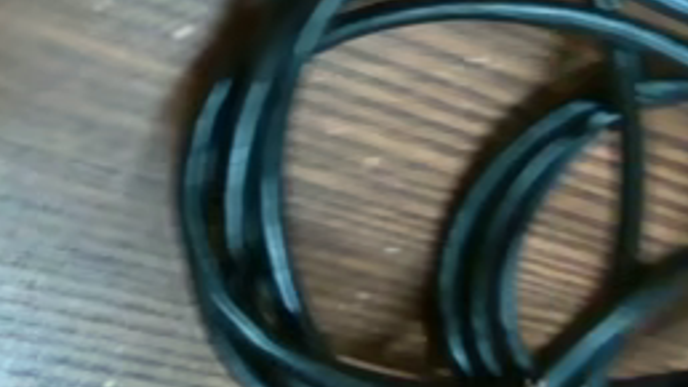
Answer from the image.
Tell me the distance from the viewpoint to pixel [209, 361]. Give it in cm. about 16.0 cm
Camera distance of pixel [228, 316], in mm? about 148 mm
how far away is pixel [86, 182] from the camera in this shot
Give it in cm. about 13.9 cm
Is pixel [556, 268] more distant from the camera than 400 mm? no
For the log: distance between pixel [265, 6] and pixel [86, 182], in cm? about 4.1 cm
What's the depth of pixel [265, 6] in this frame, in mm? about 138 mm
